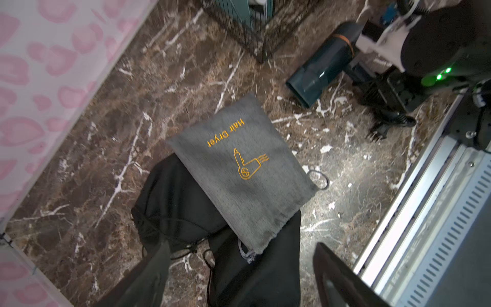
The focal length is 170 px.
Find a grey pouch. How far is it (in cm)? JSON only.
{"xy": [232, 150], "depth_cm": 34.9}
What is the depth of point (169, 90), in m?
0.421
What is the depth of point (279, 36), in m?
0.404
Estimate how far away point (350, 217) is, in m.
0.350
